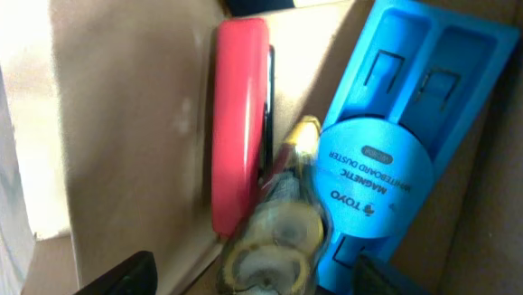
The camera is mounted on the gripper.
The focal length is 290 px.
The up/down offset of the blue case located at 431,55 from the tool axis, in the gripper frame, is 6 centimetres up.
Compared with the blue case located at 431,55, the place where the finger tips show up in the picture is lower.
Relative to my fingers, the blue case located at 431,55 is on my right.
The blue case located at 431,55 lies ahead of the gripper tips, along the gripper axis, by 5 centimetres.
